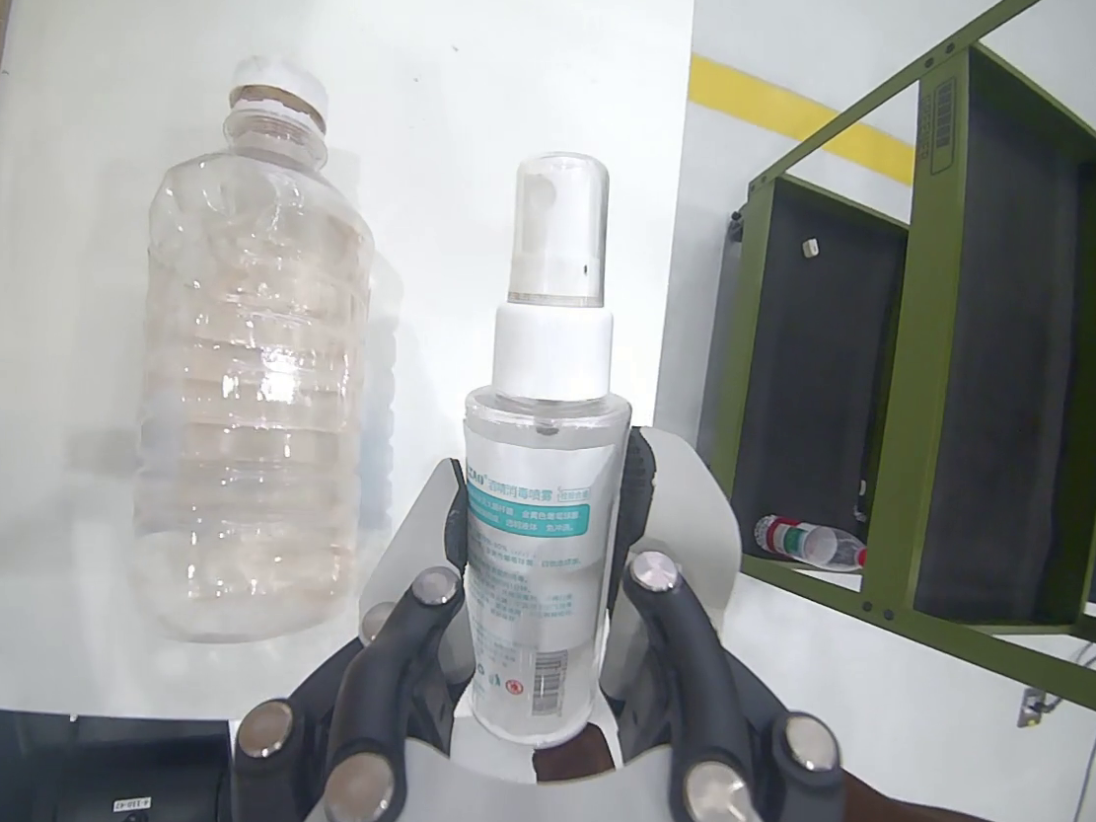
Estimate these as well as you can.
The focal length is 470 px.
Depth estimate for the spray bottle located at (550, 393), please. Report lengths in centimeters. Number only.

10

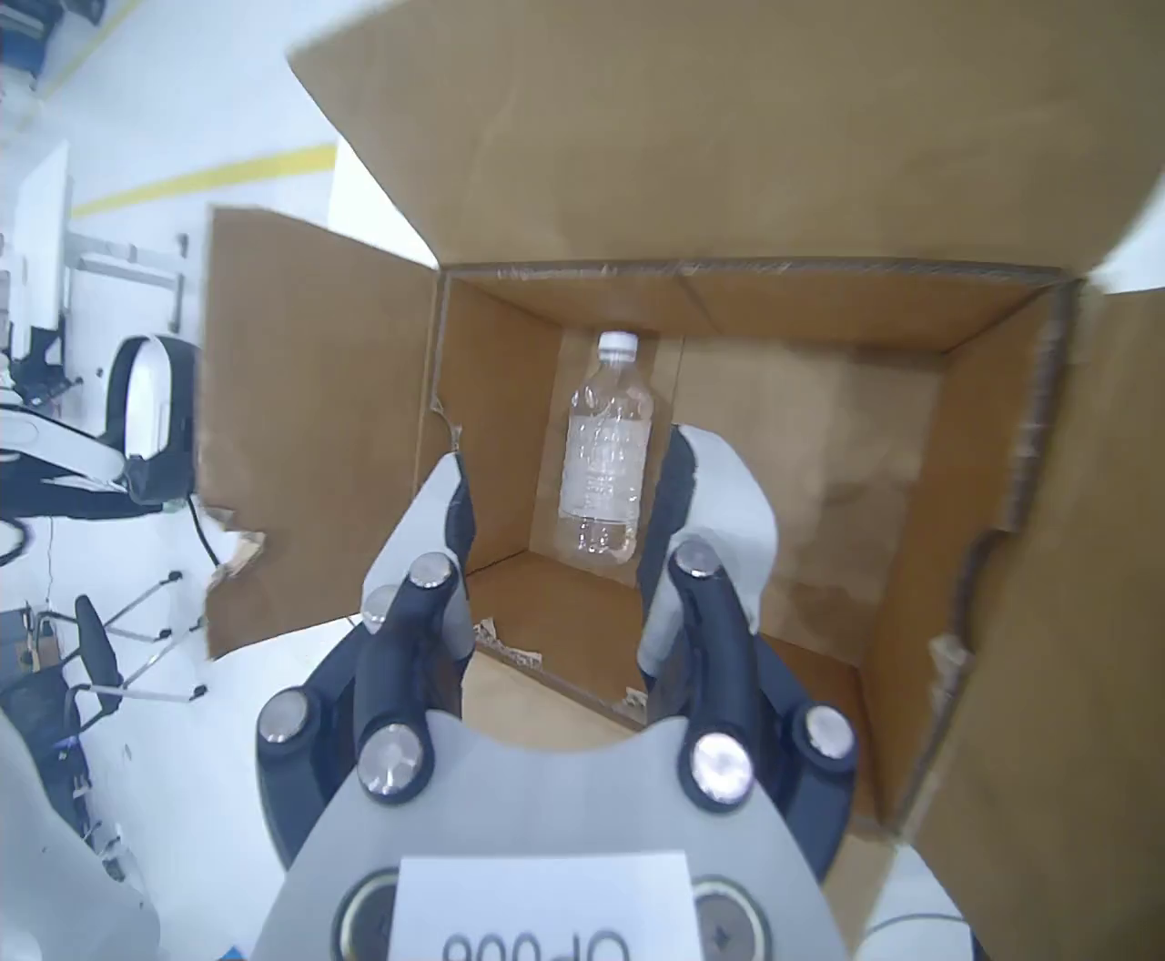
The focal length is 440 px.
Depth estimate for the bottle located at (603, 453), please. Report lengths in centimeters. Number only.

34

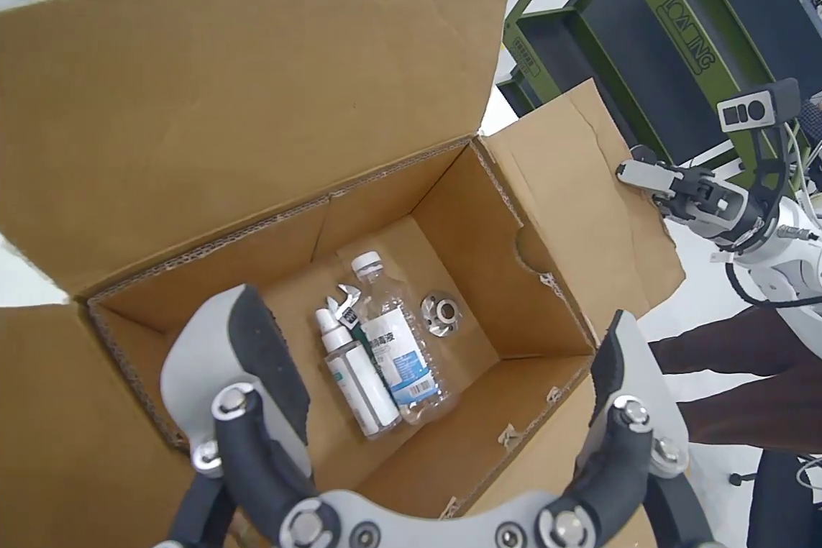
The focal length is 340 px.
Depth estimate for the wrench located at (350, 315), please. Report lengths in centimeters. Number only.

37

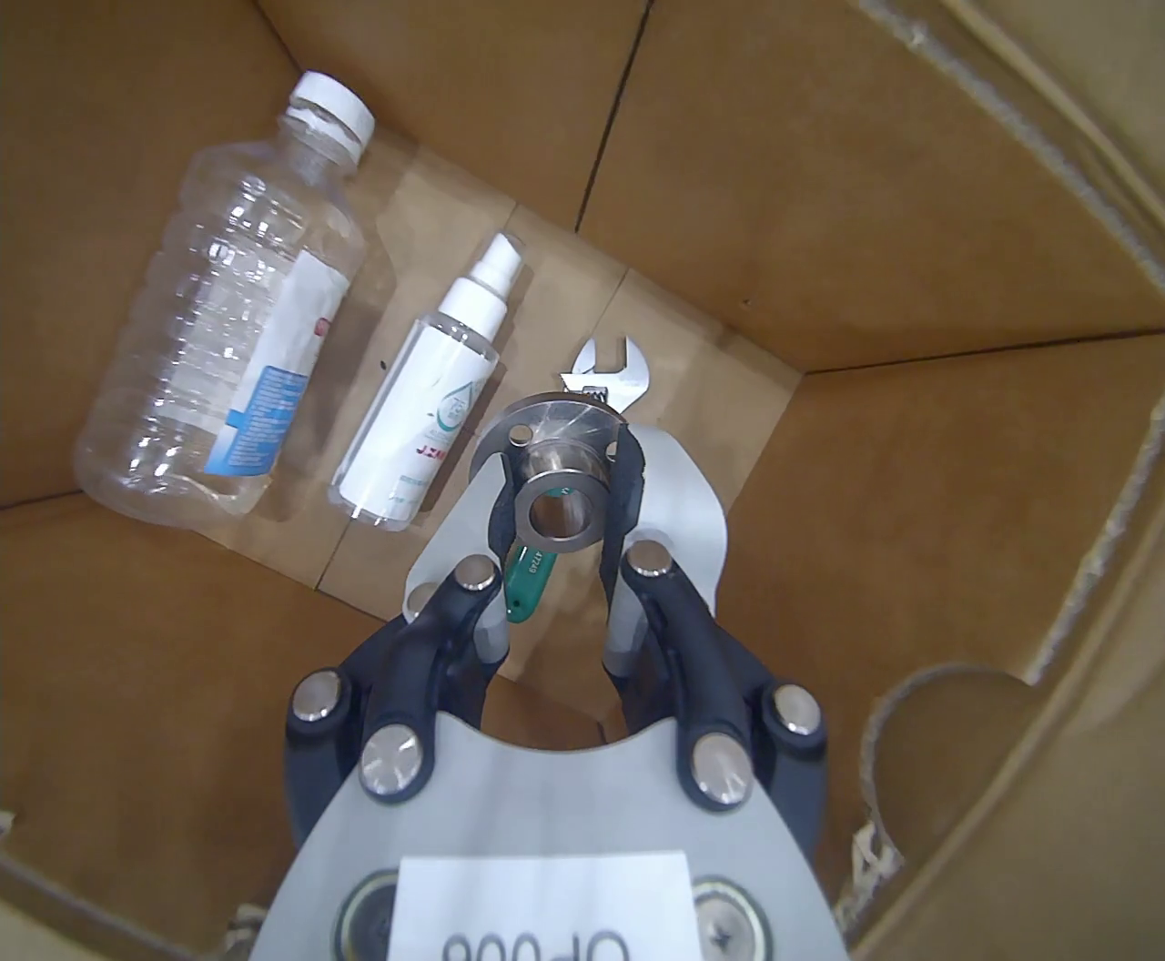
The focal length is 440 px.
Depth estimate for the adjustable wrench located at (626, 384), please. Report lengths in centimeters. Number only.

21

